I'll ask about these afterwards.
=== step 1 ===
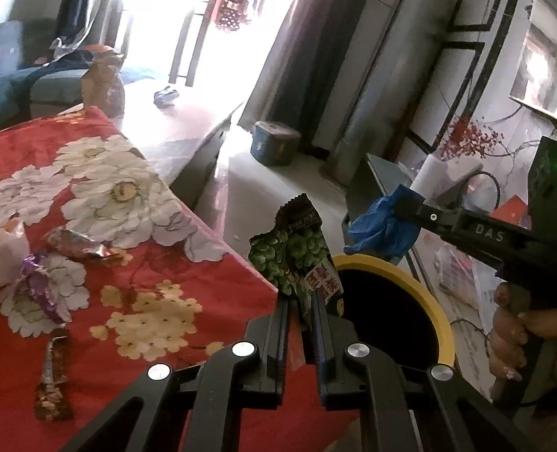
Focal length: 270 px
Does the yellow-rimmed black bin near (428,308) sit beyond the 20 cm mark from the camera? Yes
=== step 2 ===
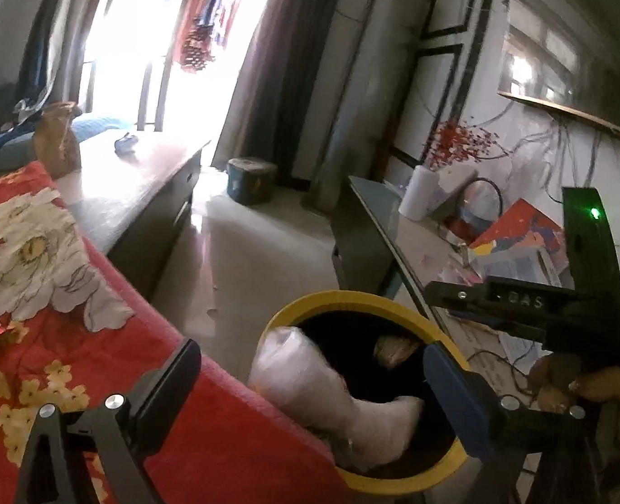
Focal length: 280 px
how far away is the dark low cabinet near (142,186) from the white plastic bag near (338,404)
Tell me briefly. ~80.1 cm
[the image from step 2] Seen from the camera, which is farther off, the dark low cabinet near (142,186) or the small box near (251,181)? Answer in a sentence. That would be the small box.
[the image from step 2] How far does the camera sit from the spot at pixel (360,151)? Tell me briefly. 166.9 cm or so.
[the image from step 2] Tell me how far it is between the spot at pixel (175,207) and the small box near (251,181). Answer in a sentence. My estimate is 67.7 cm.
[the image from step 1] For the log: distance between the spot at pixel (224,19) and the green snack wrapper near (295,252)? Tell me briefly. ~301.2 cm
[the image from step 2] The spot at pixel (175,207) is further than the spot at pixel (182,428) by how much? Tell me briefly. 91.7 cm farther.
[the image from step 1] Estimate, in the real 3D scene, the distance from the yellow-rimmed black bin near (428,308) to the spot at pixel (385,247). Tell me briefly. About 27.9 cm apart.
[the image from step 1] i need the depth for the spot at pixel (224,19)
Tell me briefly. Around 216.9 cm.
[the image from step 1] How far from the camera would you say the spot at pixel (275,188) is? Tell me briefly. Somewhere near 162.2 cm.
